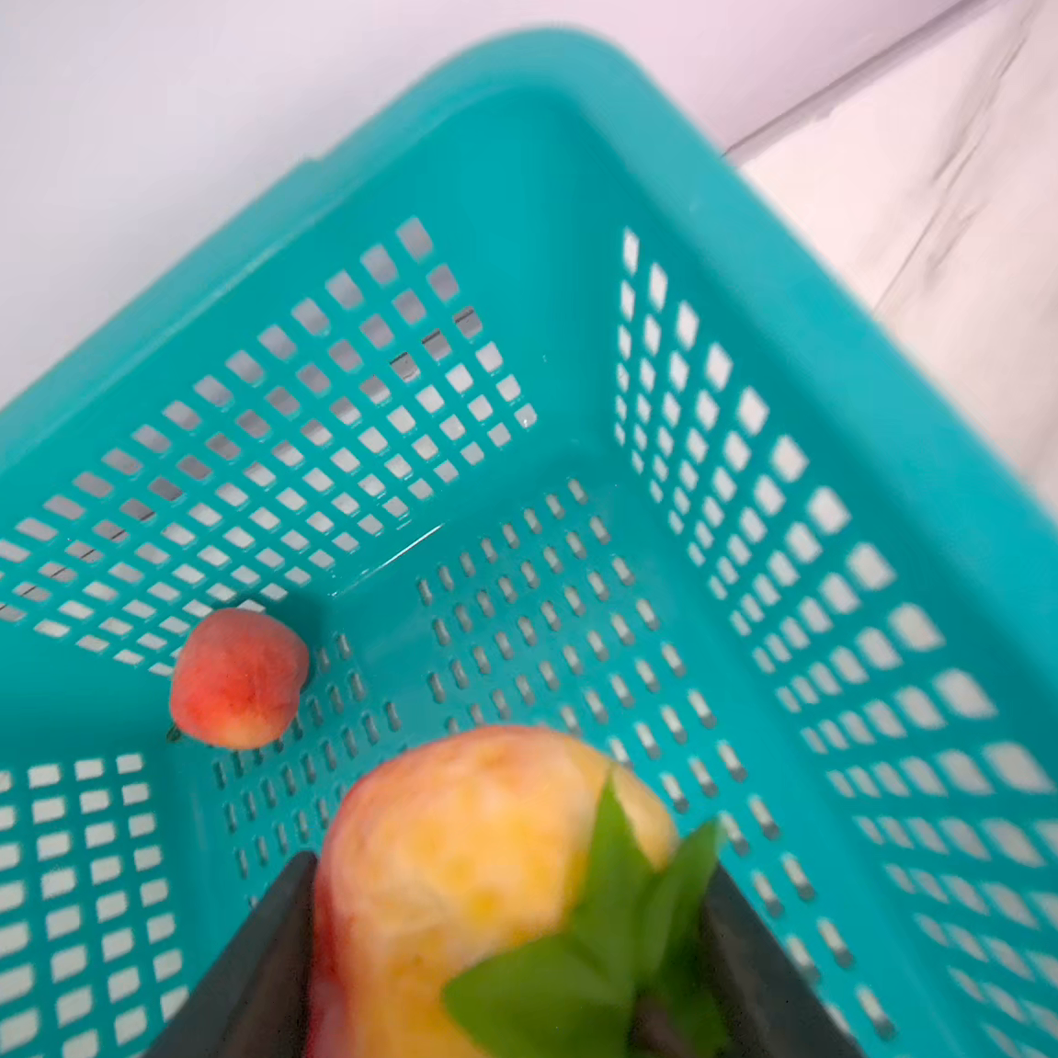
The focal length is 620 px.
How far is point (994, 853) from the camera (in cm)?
10.0
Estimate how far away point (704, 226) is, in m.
0.104
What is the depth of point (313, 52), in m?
0.171
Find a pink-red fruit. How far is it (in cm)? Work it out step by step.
Position in the image: (238, 678)
Endpoints: (177, 661), (300, 698)
Size in pixels = √((300 - 177)² + (698 - 661)²) = 128 px
True size ≈ 3.9 cm
Depth = focal length × true size / size in pixels = 620 × 3.9 / 128 = 18.9 cm
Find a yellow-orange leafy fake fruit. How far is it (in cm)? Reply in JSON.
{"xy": [459, 818], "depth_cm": 7.4}
